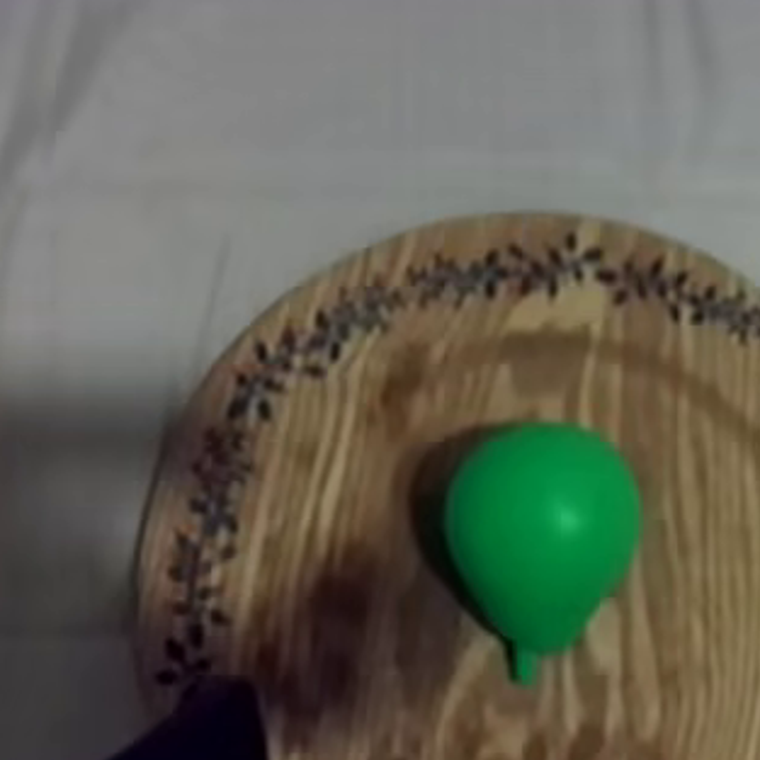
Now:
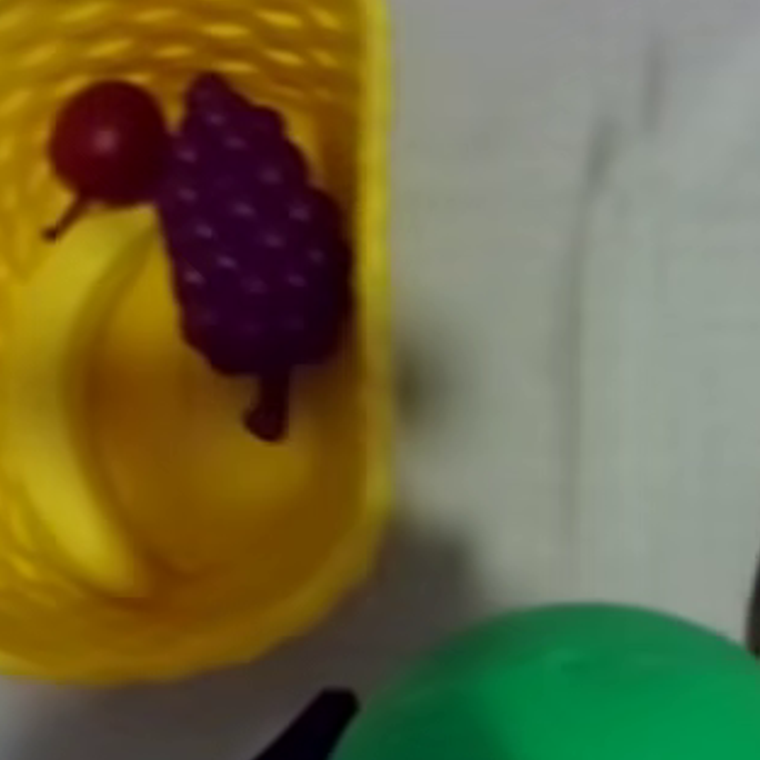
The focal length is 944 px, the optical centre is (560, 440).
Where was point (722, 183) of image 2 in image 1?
[114, 165]
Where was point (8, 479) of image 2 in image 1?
out of view
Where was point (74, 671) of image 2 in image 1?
out of view
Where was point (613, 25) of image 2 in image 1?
[33, 24]
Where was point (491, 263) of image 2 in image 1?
out of view
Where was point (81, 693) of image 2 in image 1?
out of view
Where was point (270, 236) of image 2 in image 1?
out of view
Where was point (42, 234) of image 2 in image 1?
out of view
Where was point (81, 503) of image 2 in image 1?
out of view
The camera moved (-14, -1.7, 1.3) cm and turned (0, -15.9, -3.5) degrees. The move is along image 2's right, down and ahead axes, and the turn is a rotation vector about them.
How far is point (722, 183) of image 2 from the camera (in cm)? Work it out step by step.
In image 1: (114, 165)
Lens distortion: too large to triangulate
Estimated depth ≈ 36.6 cm
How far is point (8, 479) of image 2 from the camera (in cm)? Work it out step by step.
In image 1: out of view, so can't triangulate
Estimated depth ≈ 31.0 cm
